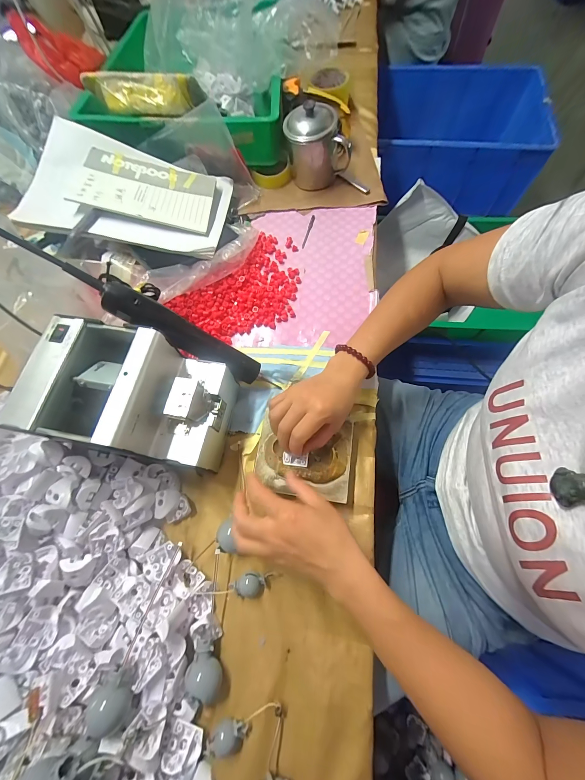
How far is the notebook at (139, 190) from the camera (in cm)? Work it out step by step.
Opposite edges: (67, 184), (210, 221)
Physical size ≈ 24.9 cm
Size in pixels = sqrt((210 - 67)^2 + (221 - 184)^2) = 148 px
Focal length ≈ 300 px
Distance = focal length * physical size / size in pixels = 300 * 24.9 / 148 = 50.5 cm
